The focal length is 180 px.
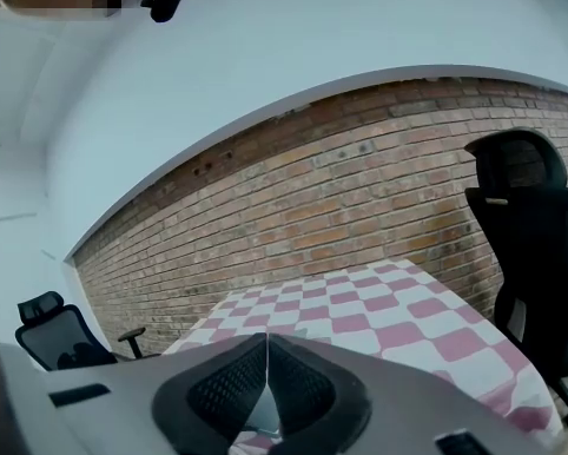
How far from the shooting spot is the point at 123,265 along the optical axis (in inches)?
40.87

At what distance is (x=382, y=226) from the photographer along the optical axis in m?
0.666

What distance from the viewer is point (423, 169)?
60.9 centimetres

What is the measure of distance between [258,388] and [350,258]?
68.6 cm

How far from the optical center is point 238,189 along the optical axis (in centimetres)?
77.2

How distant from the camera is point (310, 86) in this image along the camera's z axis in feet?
1.756

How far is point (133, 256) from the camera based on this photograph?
0.990 m

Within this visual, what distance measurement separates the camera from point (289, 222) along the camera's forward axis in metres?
0.741

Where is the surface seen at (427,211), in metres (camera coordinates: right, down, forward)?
(0.571, -0.074, 0.622)

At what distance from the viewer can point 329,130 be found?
0.669 m

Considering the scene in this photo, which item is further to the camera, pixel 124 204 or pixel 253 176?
pixel 124 204

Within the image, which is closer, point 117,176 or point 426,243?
point 426,243

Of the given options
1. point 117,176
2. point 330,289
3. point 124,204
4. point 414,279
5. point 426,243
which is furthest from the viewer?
point 124,204

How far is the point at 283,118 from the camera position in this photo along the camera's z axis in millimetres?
698

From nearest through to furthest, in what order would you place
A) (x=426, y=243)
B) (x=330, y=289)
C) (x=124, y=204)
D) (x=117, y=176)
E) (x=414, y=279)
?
(x=414, y=279) → (x=330, y=289) → (x=426, y=243) → (x=117, y=176) → (x=124, y=204)

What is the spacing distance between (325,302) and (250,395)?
1.550 ft

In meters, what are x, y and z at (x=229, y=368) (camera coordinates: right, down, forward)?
(-0.023, 0.062, 0.062)

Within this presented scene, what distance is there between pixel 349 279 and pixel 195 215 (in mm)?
764

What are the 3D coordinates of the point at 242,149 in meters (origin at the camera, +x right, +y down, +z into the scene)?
(-0.179, -0.349, 0.749)

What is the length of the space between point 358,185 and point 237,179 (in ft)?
1.659

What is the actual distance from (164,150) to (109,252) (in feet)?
3.730

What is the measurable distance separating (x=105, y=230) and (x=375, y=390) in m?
1.791

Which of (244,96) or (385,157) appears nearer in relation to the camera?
(244,96)
